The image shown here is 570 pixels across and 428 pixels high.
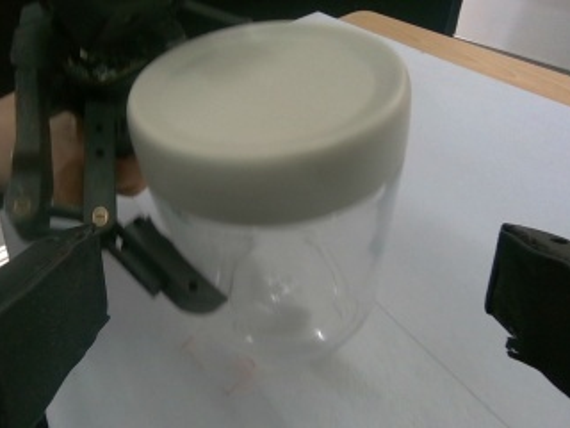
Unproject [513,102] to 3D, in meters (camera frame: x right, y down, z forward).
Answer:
(0.231, -0.113, 0.405)

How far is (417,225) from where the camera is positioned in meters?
0.299

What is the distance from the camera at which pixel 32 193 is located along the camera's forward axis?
0.117 m

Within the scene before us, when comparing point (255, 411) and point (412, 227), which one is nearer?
point (255, 411)

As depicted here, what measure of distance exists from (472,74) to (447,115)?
0.094m

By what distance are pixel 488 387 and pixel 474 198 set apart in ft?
0.491

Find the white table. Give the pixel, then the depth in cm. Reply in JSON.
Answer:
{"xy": [455, 179], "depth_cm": 33.2}

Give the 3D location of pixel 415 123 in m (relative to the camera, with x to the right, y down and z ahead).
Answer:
(0.129, -0.089, 0.391)

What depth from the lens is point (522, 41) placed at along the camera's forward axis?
1940 mm

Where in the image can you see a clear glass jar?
(287, 288)

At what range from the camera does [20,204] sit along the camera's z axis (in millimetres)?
116

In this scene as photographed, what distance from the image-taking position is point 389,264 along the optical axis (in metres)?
0.276

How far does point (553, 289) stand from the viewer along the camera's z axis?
7.4 centimetres

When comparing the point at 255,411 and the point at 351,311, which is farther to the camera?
the point at 351,311

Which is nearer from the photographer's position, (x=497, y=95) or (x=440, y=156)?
(x=440, y=156)

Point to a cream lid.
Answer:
[269, 116]

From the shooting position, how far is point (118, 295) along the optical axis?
267 millimetres

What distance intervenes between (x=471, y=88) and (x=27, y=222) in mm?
442

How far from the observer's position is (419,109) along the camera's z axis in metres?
0.406

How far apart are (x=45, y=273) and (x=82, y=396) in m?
0.200
